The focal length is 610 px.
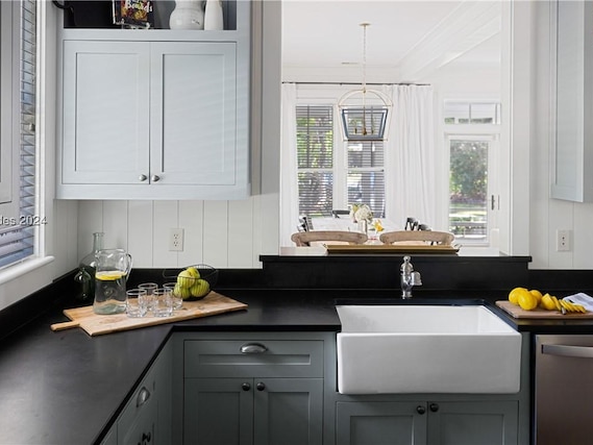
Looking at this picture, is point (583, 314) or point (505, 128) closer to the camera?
point (583, 314)

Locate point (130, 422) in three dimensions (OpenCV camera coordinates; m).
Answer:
(-0.42, 0.50, 1.53)

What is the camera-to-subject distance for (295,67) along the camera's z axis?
753cm

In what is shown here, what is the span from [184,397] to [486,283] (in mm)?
1447

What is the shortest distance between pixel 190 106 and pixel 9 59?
108 centimetres

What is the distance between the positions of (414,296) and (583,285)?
0.83 metres

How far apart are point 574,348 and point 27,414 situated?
1.72m

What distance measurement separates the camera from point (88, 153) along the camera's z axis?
2.41 meters

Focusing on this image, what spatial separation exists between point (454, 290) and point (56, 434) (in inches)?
77.0

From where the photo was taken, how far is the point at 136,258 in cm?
277

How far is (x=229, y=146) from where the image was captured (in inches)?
95.3

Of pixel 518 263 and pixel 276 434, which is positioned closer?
pixel 276 434

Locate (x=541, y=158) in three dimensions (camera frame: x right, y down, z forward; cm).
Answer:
(112, -29, 279)

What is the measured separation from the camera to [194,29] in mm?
2467

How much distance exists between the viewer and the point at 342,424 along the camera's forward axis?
2.12 m

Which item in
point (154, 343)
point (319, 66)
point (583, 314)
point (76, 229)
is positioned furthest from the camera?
point (319, 66)

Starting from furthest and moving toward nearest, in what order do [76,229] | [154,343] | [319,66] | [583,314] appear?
[319,66]
[76,229]
[583,314]
[154,343]

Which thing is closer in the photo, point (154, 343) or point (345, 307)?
point (154, 343)

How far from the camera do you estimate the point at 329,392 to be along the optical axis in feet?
6.95

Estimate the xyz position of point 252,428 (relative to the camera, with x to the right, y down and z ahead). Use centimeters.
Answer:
(-15, 72, 212)

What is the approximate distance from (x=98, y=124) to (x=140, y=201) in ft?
1.52

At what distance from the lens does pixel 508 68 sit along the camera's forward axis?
2.80 metres

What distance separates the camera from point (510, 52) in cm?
277
